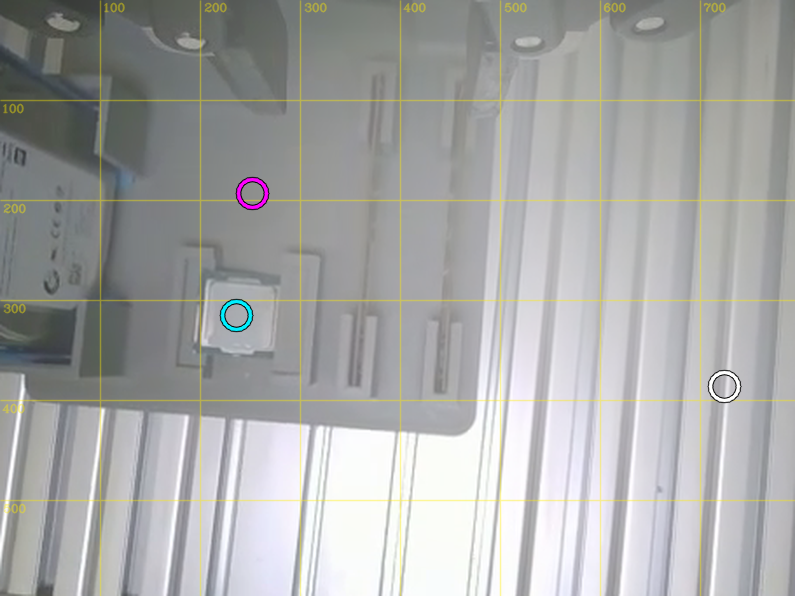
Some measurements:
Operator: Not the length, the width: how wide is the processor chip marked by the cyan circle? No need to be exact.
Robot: about 3 cm
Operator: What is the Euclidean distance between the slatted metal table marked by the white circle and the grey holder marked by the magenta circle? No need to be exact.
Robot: about 23 cm
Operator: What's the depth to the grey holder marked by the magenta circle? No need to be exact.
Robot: about 31 cm
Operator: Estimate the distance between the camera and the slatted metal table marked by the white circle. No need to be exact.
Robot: about 31 cm
